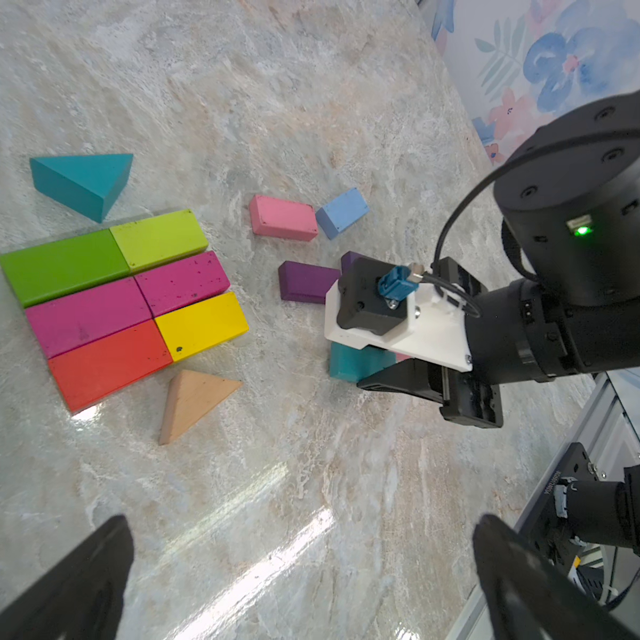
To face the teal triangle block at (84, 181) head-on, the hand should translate 5.3 inches left and 2.5 inches up.
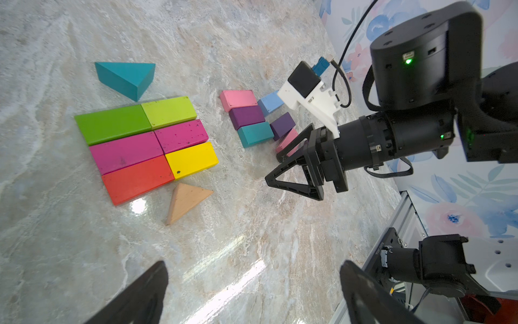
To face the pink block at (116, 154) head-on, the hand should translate 5.6 inches left and 0.5 inches up.
